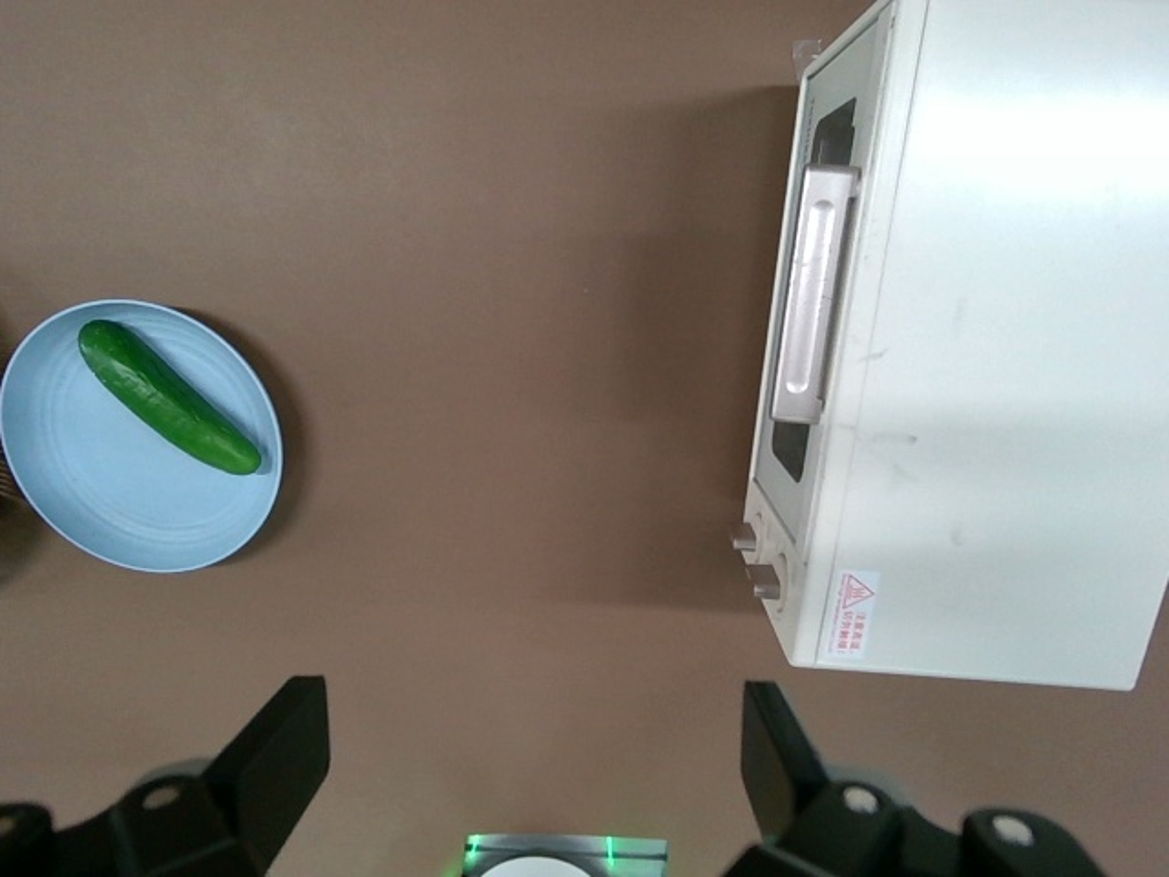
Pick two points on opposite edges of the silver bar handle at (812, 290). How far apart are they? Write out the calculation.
True size: about 13.2 cm
Endpoints: (792, 421), (832, 166)
Apparent size = sqrt((832 - 792)^2 + (421 - 166)^2) = 258 px
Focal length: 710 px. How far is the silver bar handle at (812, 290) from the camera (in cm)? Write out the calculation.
Depth = focal length * true size / apparent size = 710 * 13.2 / 258 = 36.3 cm
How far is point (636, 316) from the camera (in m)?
0.556
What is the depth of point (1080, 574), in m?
0.387
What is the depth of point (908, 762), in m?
0.663
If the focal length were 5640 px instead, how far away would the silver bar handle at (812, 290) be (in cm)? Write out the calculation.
Depth = focal length * true size / apparent size = 5640 * 13.2 / 258 = 288.6 cm
